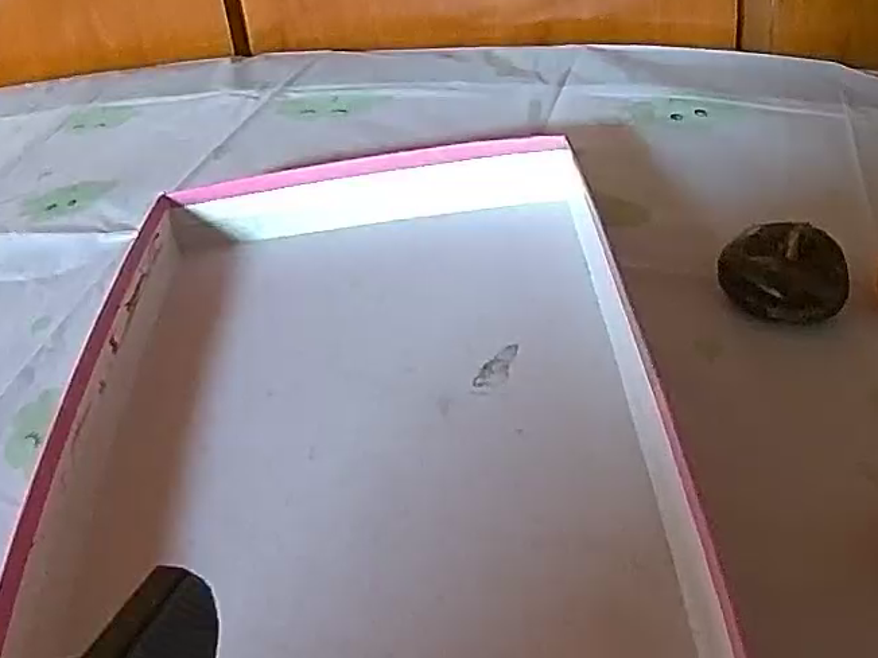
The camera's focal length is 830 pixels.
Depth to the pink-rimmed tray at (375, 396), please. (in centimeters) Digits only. 27.1
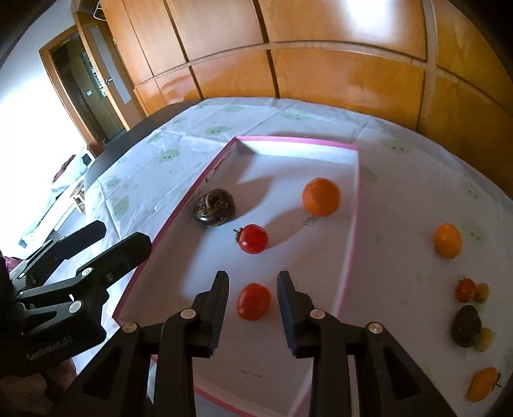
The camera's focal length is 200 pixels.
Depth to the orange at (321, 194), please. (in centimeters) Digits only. 17.5
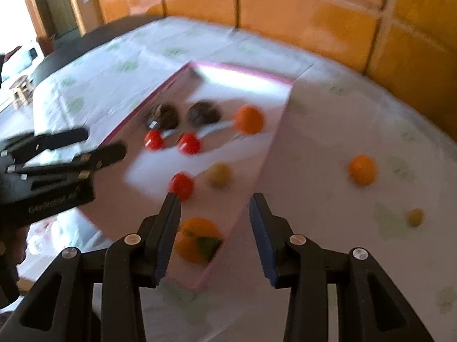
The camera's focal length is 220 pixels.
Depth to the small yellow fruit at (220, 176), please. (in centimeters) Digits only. 21.8
